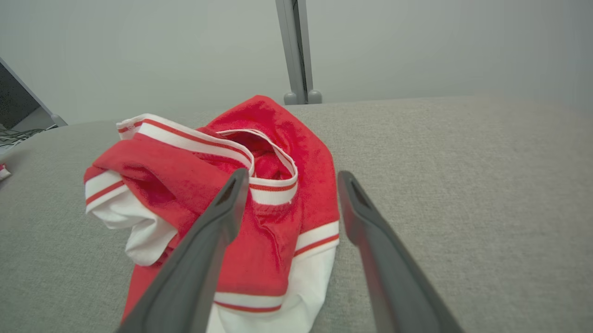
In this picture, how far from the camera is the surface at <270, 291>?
The depth is 12.8 centimeters.
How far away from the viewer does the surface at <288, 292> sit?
I'd estimate 14.8 centimeters.
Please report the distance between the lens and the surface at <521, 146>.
It's 23.7 centimeters away.
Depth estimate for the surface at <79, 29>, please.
It's about 60.1 centimeters away.
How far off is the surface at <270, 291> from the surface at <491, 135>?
29.1 centimeters
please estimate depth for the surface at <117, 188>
Somewhere near 14.7 centimeters.
